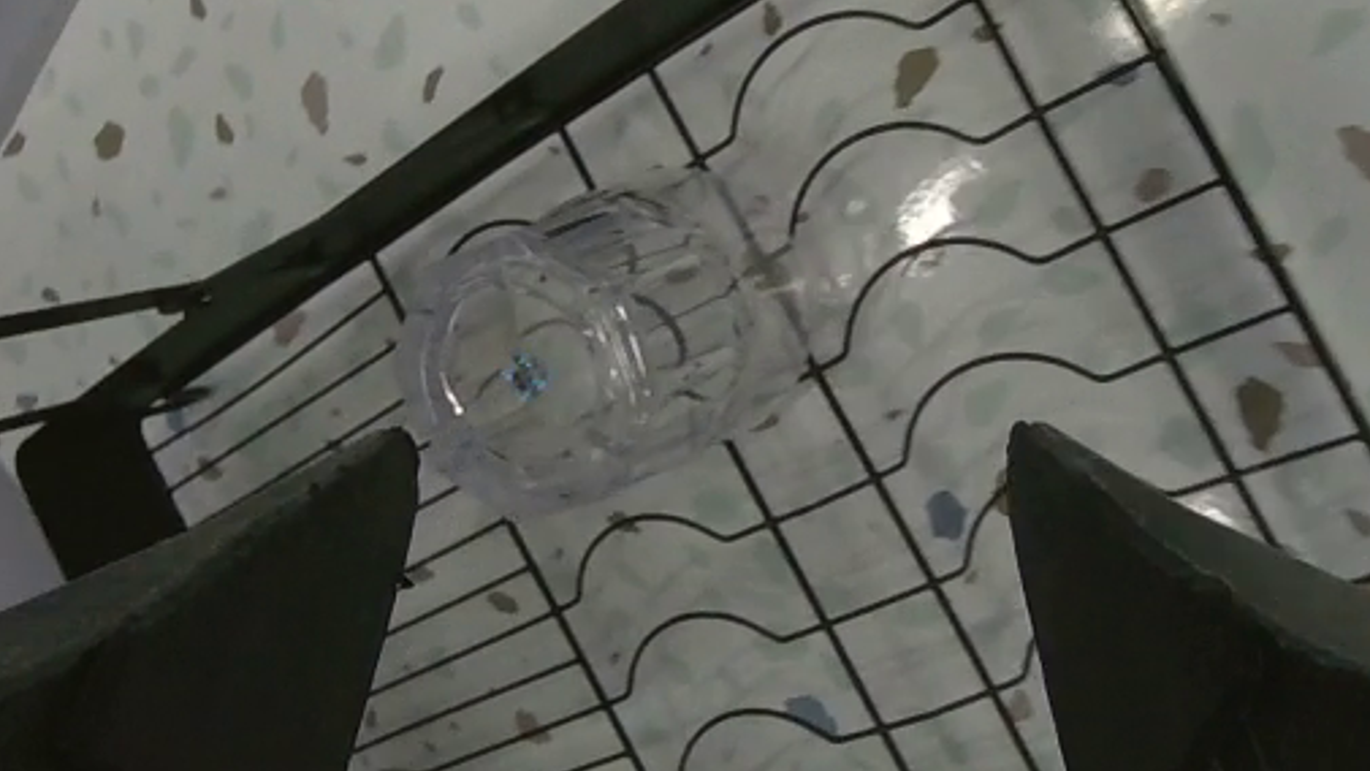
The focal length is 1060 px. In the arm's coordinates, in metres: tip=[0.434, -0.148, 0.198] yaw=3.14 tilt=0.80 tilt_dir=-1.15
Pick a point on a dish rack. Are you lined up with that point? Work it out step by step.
Dish rack: at (739, 682)
Where the gripper would land if it went straight down: (970, 278)
Offset right in the image ≈ -0.076 m
Offset up in the image ≈ -0.145 m
Image right, in the arm's axes = (cos(yaw), sin(yaw)) = (cos(3.14), sin(3.14)) = (-1.000, 0.002)
Image up, in the arm's axes = (-sin(yaw), cos(yaw)) = (-0.002, -1.000)
Move = offset right × image right + offset up × image up = -0.076 × (-1.000, 0.002) + (-0.145) × (-0.002, -1.000) = (0.076, 0.145) m
New position = tip + move = (0.434, -0.148) + (0.076, 0.145) = (0.510, -0.003) m
Length of the move = √(0.076² + 0.145²) = 0.164 m
Lined up (within 0.02 m)? 0.164 ≥ 0.02, so no
